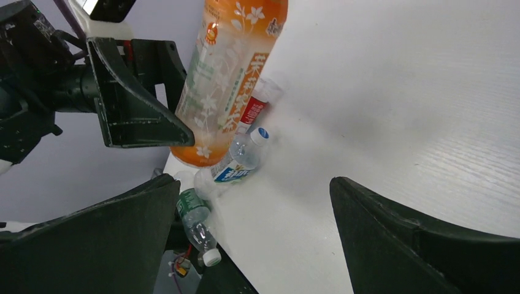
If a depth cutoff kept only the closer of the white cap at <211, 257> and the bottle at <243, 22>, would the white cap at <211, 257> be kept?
no
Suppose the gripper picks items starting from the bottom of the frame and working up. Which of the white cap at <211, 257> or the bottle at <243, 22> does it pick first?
the white cap
